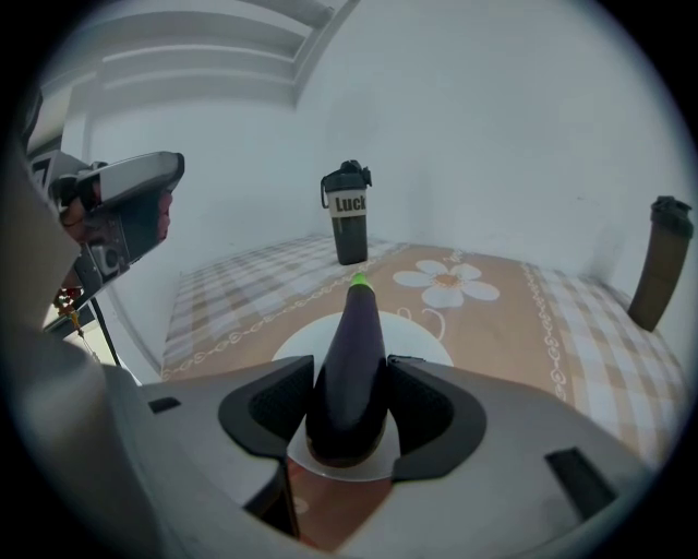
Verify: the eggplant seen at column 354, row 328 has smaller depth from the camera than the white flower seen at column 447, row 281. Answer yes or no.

Yes

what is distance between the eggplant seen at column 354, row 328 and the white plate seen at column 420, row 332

Around 7.7 centimeters

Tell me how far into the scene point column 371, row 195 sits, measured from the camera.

Around 54.0 centimeters

